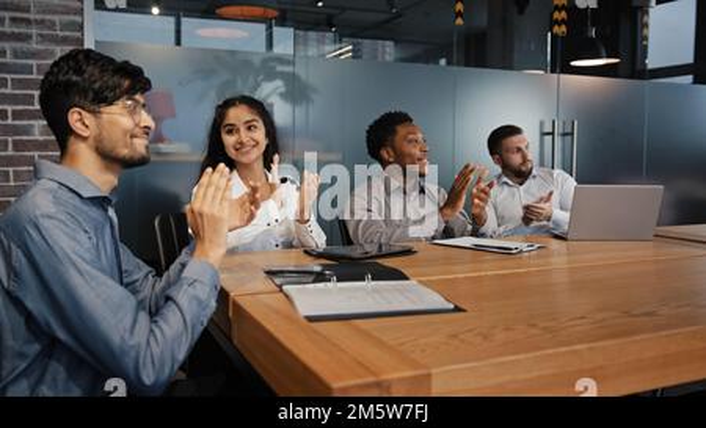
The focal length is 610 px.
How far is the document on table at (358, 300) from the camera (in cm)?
136.9
